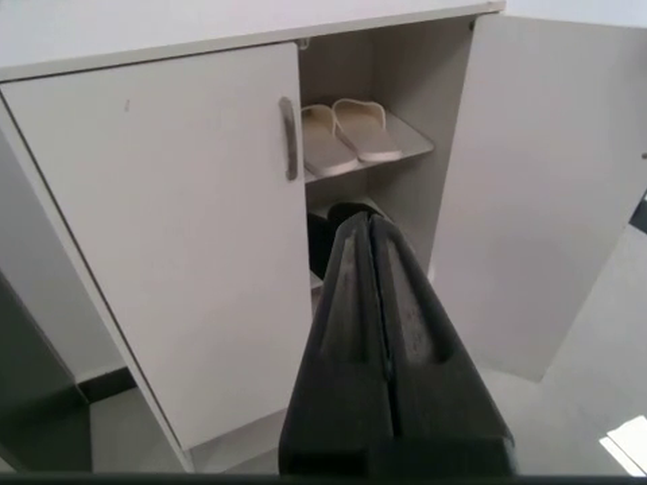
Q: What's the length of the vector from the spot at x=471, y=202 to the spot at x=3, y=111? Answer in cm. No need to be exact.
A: They're about 57 cm apart.
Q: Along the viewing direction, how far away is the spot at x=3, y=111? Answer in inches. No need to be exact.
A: Roughly 15 in.
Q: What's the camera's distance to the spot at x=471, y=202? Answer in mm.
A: It's roughly 658 mm from the lens.
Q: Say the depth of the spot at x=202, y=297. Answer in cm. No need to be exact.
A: 57 cm from the camera.
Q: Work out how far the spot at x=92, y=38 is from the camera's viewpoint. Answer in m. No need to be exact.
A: Around 0.41 m.
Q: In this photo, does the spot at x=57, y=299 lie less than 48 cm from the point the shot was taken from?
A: no
